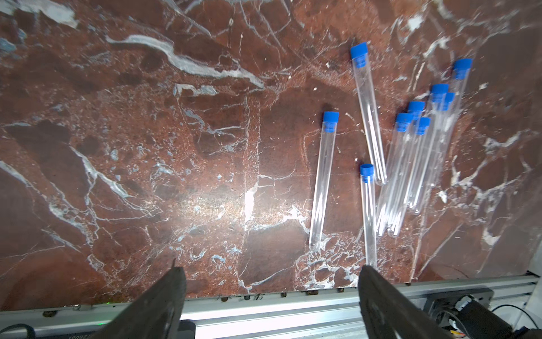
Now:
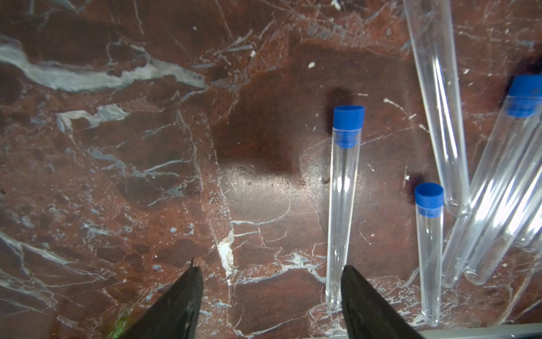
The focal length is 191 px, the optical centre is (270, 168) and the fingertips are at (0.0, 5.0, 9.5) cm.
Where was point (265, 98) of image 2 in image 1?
[291, 100]
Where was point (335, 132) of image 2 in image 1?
[324, 124]
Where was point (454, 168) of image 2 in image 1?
[378, 157]
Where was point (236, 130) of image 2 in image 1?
[274, 114]
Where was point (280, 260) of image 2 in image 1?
[283, 211]
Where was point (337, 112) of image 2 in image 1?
[326, 112]
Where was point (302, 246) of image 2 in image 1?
[298, 201]
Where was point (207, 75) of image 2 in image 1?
[265, 82]
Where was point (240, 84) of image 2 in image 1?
[280, 90]
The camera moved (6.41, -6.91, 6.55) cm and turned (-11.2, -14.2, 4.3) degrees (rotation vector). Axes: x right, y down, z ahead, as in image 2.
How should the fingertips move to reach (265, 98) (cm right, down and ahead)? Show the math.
In image 1: (291, 100)
Lens distortion: small
Corrected for the turn = (291, 100) rotated by (11.2, 14.2, -4.3) degrees = (339, 44)
Parallax in x = 339 - 265 = 74 px
Pixels from centre = 339 - 270 = 69 px
Depth = (focal length · move right - pixels from centre · move ahead) / parallax = (191 · 6.41 - 69 · 6.55) / 74 = (1224.31 - 451.95) / 74 = 772.36 / 74 = 10.4 cm
Right of the camera ≈ -0.3 cm
Down from the camera ≈ -3.6 cm
From the fingertips = (right, down, depth) - fingertips = (-0.3, -3.6, 10.4) - (0.0, 5.0, 9.5) = (-0.3, -8.6, 0.9) cm
Would the fingertips close on that exact spot? no
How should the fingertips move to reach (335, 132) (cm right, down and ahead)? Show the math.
In image 1: (324, 124)
Lens distortion: small
Corrected for the turn = (324, 124) rotated by (11.2, 14.2, -4.3) degrees = (381, 68)
Parallax in y = 68 - 132 = -64 px
Pixels from centre = 68 - 168 = -100 px
Depth = (focal length · move down - pixels from centre · move ahead) / parallax = (191 · (-6.91) - (-100) · 6.55) / (-64) = (-1319.81 - (-655)) / (-64) = -664.81 / (-64) = 10.4 cm
Right of the camera = (x - centre x) · depth / focal length = (335 - 270) · 10.4 / 191 = 3.5 cm
Down from the camera = (y - centre y) · depth / focal length = (132 - 168) · 10.4 / 191 = -2.0 cm
From the fingertips = (right, down, depth) - fingertips = (3.5, -2.0, 10.4) - (0.0, 5.0, 9.5) = (3.5, -7.0, 0.9) cm
Would the fingertips close on that exact spot? no
